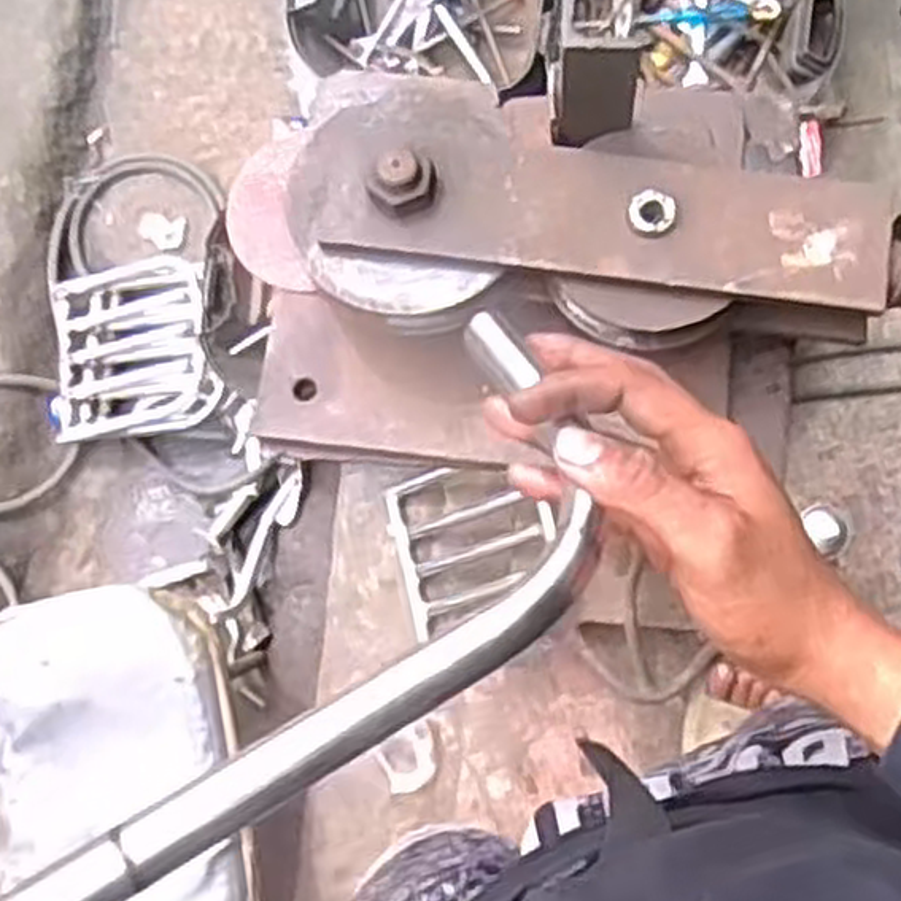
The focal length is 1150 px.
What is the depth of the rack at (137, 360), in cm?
165.0
